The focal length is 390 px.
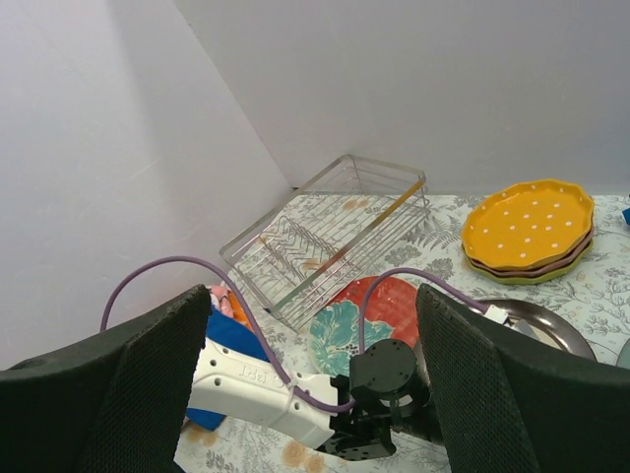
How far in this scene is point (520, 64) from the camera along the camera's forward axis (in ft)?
2.00

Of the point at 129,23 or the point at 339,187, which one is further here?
the point at 339,187

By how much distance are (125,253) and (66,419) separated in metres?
0.89

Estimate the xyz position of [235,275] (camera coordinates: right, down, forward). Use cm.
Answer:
(-20.5, 8.9, 99.7)

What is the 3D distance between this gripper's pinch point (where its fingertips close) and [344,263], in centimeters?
68.7

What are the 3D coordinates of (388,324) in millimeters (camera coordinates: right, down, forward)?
(123, 141, 651)

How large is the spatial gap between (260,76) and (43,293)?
670 millimetres

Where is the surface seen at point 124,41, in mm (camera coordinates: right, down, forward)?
(-412, -429, 826)

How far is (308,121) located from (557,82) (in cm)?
54.1

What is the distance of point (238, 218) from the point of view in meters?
1.08

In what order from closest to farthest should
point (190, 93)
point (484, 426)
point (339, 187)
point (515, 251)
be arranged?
1. point (484, 426)
2. point (515, 251)
3. point (190, 93)
4. point (339, 187)

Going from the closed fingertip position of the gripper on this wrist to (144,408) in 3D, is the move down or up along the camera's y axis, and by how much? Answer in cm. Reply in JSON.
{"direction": "down", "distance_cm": 2.1}

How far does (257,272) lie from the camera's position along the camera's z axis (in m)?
0.96

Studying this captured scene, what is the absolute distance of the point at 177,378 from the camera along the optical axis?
0.11 metres

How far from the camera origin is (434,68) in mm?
690

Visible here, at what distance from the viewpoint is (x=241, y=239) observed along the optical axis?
109.5 cm

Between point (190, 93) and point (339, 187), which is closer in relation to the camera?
point (190, 93)

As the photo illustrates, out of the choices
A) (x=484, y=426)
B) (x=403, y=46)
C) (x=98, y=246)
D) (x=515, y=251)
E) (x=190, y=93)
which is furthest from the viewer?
(x=190, y=93)

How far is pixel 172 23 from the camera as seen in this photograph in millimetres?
899

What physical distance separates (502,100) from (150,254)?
80.4cm

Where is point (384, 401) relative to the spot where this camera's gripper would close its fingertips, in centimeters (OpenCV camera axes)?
(6.6, 13.1, 21.1)

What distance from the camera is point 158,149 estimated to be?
90.1 cm

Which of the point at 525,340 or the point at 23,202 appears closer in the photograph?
the point at 525,340

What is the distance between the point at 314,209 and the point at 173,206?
1.184 feet

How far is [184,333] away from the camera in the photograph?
11.9 cm

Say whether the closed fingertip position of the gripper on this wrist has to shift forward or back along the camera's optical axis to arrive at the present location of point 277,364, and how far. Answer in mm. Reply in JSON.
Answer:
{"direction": "forward", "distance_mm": 260}

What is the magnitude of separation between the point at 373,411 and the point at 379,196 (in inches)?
25.09
